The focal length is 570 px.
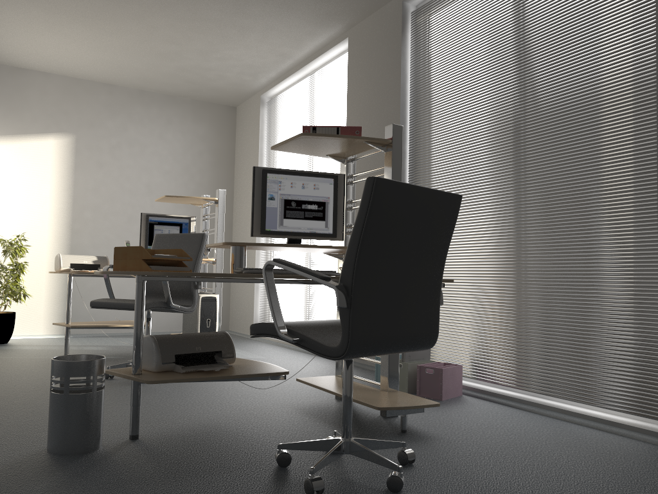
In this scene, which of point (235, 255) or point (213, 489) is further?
point (235, 255)

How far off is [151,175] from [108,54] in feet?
5.13

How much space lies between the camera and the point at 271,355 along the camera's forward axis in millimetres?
5323

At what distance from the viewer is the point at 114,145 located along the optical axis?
22.3 feet

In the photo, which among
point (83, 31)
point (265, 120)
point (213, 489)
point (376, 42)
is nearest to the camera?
point (213, 489)

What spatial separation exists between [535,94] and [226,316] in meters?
5.11

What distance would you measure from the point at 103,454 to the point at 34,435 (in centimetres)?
46

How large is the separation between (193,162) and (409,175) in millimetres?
3744

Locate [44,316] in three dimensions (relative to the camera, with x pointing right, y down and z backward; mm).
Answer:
(-3176, 772, -6366)

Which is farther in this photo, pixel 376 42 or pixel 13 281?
pixel 13 281

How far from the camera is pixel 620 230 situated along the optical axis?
290 cm

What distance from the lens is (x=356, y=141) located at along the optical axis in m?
3.06

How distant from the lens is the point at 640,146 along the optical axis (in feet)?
9.29

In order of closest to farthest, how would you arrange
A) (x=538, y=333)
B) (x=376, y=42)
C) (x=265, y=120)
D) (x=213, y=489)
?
(x=213, y=489), (x=538, y=333), (x=376, y=42), (x=265, y=120)

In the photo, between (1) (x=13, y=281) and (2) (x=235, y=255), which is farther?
(1) (x=13, y=281)

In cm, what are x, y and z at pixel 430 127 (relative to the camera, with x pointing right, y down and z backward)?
(76, -89, -424)

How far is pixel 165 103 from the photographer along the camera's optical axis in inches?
281

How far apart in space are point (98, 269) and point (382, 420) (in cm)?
338

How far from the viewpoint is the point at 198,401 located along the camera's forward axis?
3288mm

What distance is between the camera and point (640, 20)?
2862 millimetres

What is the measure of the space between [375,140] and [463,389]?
5.73 feet

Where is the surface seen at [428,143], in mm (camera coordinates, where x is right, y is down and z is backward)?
(745, -769, -4250)

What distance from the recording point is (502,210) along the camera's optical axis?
3.59 meters
